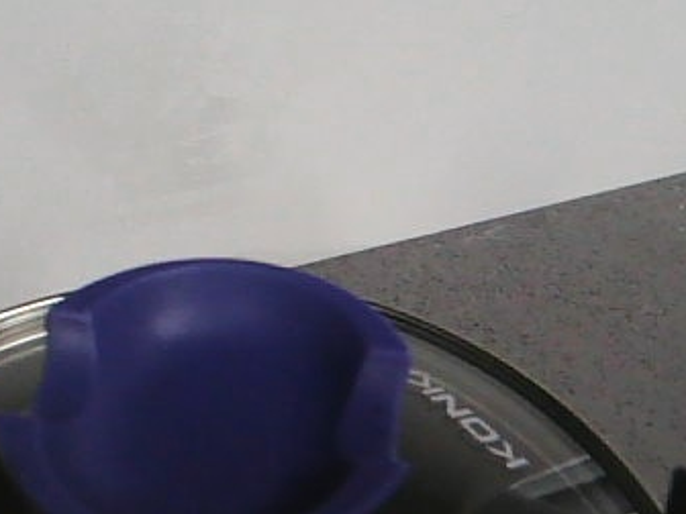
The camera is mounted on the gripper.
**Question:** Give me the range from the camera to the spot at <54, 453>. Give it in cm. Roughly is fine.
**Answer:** 13 centimetres

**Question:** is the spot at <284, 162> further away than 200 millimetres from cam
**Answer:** yes

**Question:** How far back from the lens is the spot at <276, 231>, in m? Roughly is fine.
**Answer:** 0.47 metres

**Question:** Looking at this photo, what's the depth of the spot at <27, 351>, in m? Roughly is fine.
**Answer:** 0.22 metres

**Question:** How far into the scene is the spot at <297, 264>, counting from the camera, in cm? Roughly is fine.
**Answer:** 48 centimetres

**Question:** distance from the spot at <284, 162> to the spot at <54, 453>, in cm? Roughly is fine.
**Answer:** 32 centimetres

